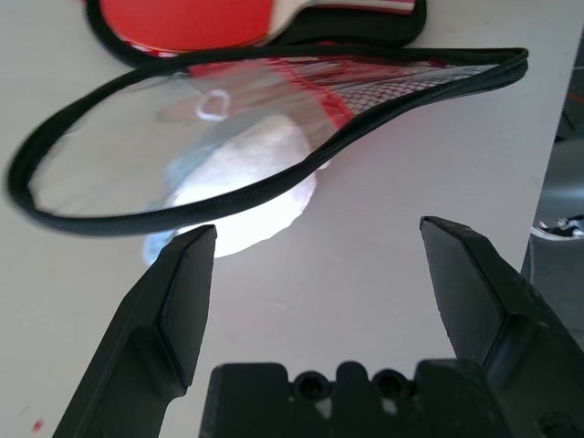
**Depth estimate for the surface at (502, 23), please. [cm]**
30 centimetres.

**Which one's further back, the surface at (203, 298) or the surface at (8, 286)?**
The surface at (8, 286).

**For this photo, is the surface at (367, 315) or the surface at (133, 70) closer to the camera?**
The surface at (367, 315).

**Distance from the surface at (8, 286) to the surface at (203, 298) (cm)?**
18 centimetres.

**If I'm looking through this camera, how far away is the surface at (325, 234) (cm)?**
23 centimetres.

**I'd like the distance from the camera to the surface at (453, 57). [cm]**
26 centimetres.

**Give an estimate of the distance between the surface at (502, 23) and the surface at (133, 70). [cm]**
30 centimetres.

